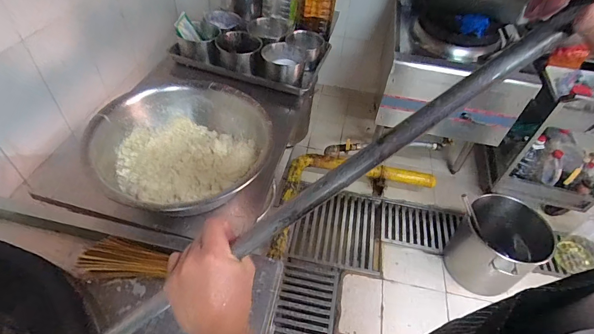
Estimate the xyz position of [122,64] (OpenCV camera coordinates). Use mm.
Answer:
(-1009, -595, 1983)

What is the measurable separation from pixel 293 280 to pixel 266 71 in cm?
102.2

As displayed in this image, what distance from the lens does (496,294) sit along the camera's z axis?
176.2 cm

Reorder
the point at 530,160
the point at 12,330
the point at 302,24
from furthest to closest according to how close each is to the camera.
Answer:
the point at 530,160 > the point at 302,24 > the point at 12,330

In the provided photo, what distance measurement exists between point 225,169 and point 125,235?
0.298 metres

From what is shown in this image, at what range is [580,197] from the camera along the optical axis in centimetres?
206.7

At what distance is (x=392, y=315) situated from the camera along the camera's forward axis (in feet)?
5.412

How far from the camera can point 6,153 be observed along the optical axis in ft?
4.371

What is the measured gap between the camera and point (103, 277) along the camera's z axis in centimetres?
77.1

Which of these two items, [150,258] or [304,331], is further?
[304,331]

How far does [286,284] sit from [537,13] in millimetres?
1577

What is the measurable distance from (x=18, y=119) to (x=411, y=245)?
1955 mm

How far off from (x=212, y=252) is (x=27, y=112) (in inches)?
56.62

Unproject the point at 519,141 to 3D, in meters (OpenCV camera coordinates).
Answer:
(1.431, -0.163, 2.212)

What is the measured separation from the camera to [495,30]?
1723 millimetres

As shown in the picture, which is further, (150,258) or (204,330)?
(150,258)

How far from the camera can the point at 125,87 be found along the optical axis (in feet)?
6.788

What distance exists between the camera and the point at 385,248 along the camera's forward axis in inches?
75.61

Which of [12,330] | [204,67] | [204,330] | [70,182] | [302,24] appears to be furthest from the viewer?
[302,24]

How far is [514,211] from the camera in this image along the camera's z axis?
1.665 meters

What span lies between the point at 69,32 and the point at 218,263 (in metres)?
1.734

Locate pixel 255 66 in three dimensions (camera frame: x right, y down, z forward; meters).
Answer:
(-0.158, -0.385, 1.313)

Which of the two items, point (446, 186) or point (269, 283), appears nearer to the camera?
point (269, 283)
